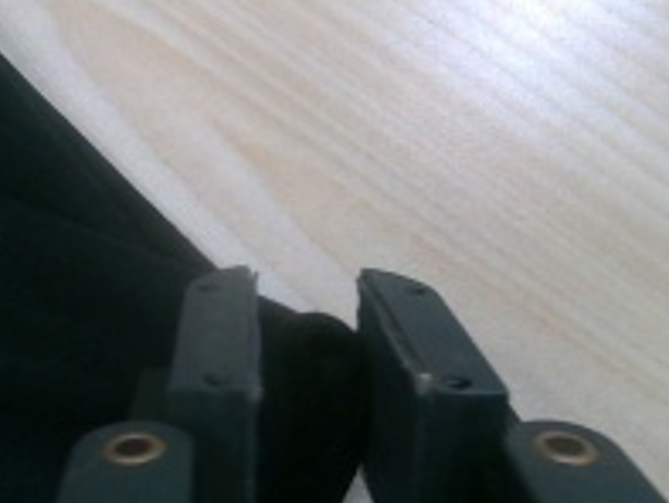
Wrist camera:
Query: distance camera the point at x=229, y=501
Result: 6.9 cm
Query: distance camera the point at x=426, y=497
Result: 7.3 cm
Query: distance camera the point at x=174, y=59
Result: 15.2 cm
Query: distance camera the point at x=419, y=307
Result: 8.7 cm
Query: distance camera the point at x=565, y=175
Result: 16.0 cm
